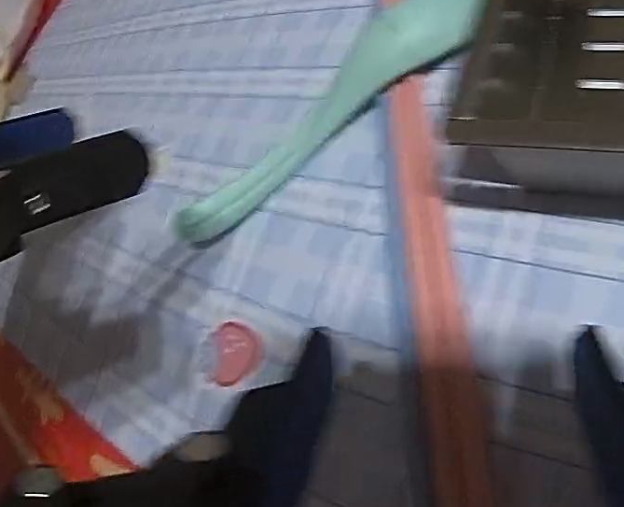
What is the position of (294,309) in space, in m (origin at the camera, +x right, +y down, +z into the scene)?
(-0.006, 0.019, 0.195)

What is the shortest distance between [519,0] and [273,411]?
0.131 metres

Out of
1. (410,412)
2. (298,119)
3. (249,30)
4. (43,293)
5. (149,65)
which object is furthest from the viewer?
(149,65)

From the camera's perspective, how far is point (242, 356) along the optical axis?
7.90 inches

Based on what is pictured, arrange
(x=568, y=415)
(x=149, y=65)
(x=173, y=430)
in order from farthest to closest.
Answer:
(x=149, y=65)
(x=173, y=430)
(x=568, y=415)

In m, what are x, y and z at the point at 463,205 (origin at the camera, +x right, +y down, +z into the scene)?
(0.046, -0.014, 0.171)

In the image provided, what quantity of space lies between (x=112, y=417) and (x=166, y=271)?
6.8cm

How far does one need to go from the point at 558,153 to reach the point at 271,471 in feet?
0.295

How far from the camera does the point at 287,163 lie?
21.9 centimetres

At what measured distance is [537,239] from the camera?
0.502 feet

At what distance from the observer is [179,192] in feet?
0.844

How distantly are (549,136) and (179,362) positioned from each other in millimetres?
160

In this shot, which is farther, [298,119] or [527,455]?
[298,119]

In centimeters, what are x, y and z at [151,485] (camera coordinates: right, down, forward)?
(-2.5, 3.4, 7.9)

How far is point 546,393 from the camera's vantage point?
0.449ft

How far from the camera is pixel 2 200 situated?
0.119 meters

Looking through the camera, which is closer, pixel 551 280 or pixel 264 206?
pixel 551 280

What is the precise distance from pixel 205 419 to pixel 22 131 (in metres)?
0.128

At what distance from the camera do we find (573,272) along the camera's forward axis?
0.472 ft

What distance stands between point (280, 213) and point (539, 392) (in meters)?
0.116

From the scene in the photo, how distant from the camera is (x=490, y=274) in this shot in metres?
0.158

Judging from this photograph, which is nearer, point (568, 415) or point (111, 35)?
point (568, 415)

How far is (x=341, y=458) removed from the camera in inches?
6.48
